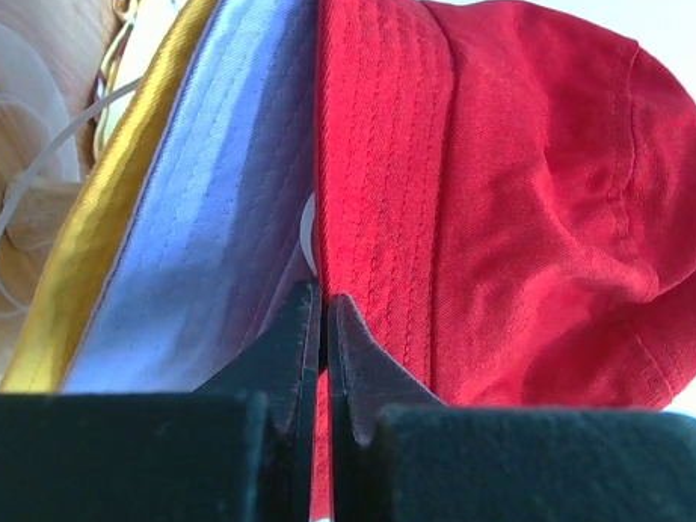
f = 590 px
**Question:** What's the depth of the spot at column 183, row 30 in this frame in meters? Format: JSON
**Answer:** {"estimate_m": 0.135}

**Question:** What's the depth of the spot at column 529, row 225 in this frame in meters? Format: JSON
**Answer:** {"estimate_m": 0.182}

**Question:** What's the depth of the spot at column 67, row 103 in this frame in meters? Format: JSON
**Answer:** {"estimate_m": 0.345}

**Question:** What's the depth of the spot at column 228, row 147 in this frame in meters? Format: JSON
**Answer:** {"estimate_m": 0.141}

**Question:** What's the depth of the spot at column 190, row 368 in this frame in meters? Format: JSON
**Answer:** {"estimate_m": 0.142}

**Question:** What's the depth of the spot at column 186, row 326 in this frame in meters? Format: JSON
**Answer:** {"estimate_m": 0.140}

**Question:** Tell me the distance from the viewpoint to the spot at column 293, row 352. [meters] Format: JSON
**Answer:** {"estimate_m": 0.100}

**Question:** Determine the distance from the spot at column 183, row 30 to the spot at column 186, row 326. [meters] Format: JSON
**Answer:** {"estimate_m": 0.070}

